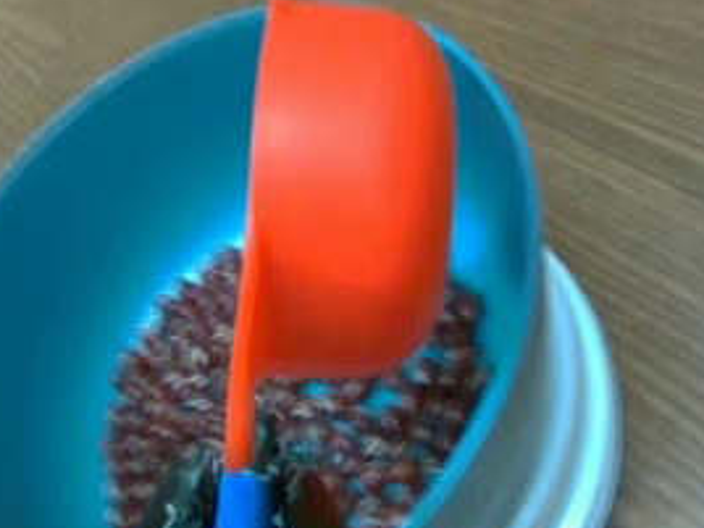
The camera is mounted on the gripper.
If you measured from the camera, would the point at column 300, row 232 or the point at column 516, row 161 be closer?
Closer: the point at column 300, row 232
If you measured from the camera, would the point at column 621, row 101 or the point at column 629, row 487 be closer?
Closer: the point at column 629, row 487
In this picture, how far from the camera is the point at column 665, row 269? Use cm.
Roughly 25.8cm from the viewpoint.
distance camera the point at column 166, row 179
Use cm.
26.3cm from the camera.
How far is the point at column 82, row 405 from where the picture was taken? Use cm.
Approximately 25.3cm.
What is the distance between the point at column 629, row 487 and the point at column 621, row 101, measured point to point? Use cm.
~13.1cm
